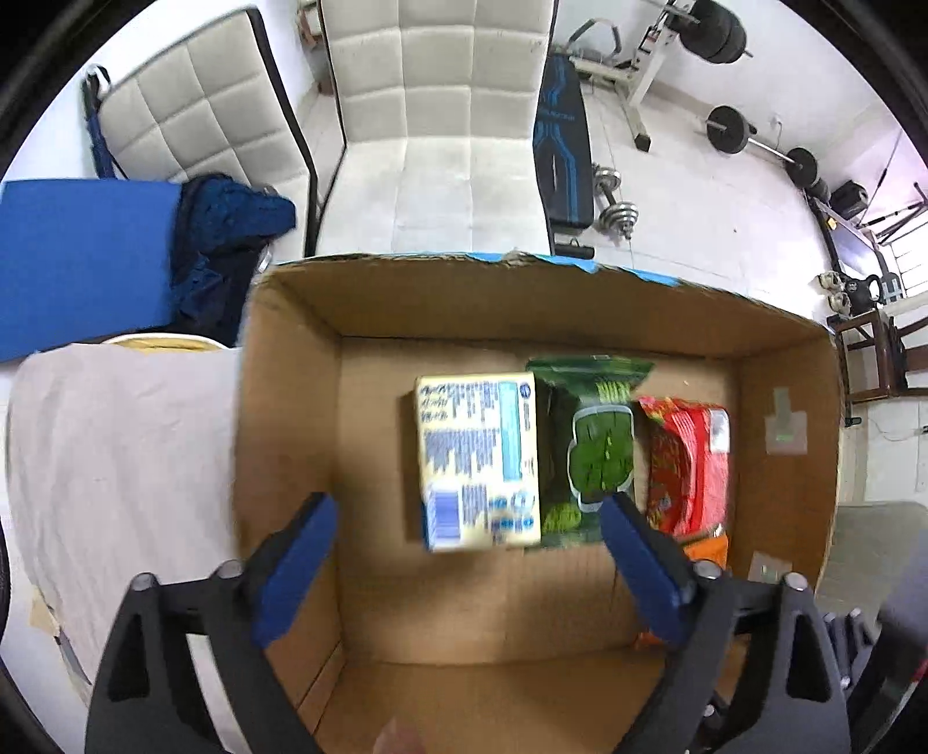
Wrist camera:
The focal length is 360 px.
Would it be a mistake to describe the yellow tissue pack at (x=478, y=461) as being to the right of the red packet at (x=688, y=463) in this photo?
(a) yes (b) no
(a) yes
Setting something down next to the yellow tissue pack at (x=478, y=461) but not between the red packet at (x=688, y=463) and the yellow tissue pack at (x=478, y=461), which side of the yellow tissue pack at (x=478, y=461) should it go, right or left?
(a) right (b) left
(b) left
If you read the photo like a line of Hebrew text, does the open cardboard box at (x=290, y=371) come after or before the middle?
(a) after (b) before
(a) after
